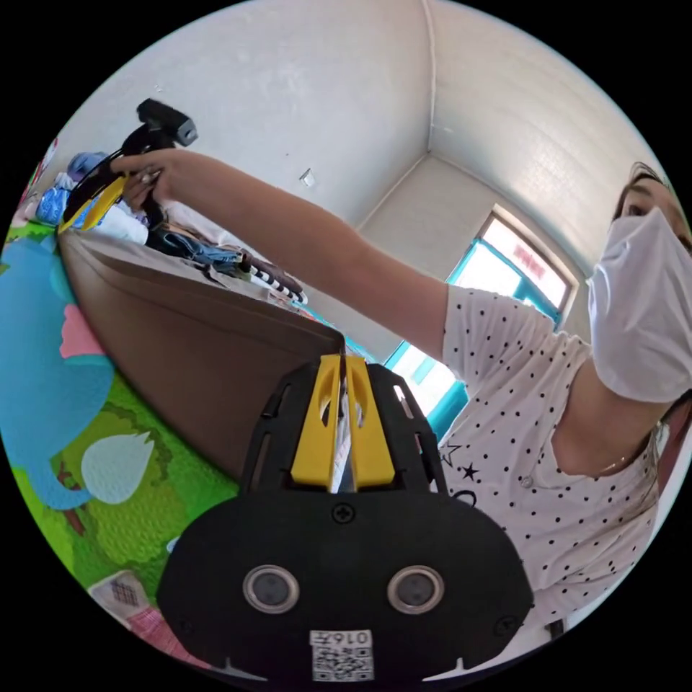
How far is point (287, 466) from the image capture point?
0.063m

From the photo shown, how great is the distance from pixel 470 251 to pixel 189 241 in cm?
257.5

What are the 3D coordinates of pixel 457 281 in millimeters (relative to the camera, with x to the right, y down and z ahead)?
(1246, -839, 2071)

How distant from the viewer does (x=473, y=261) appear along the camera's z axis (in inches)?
79.51

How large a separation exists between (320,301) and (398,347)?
98.1 centimetres

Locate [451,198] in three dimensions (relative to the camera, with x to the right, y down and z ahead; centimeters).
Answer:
(120.3, -183.0, 179.5)

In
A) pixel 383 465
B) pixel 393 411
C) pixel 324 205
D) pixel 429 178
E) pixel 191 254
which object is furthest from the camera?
pixel 429 178

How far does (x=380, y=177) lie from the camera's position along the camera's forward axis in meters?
1.569

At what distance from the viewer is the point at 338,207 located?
152.0 centimetres

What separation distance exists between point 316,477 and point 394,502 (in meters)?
0.027

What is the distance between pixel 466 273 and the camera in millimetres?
2057

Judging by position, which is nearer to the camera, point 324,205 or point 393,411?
point 393,411

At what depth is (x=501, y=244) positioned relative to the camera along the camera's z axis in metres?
1.920

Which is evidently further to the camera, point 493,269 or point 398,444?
point 493,269

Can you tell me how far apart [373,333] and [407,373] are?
652 mm

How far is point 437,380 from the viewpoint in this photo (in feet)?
7.747

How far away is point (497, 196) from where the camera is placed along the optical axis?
1669 mm

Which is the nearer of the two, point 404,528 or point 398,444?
point 404,528

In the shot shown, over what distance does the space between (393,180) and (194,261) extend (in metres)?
2.324

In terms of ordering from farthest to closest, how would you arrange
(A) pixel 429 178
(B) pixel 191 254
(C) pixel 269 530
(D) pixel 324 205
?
(A) pixel 429 178 → (D) pixel 324 205 → (B) pixel 191 254 → (C) pixel 269 530

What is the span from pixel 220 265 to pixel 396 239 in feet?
6.272

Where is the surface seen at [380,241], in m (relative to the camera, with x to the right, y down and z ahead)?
(0.343, -1.225, 2.011)

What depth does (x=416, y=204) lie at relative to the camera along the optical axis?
1886mm
